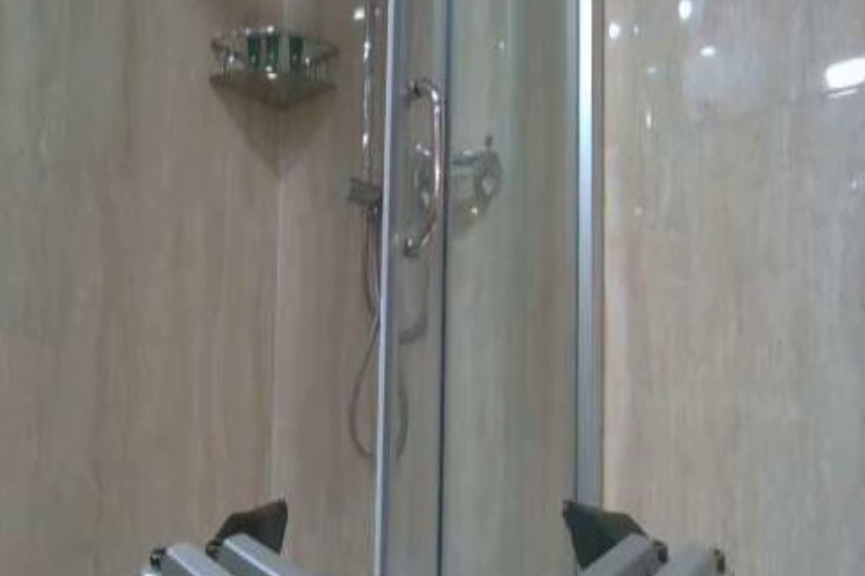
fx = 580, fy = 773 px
[request] Compute the real length of the corner shelf @ (x=274, y=65). (in m) Round it.
[reply] About 0.3 meters.
[request] So how far away from us is the corner shelf @ (x=274, y=65) in this picture (m)? Round it.
[reply] The corner shelf @ (x=274, y=65) sits about 1.4 meters away.
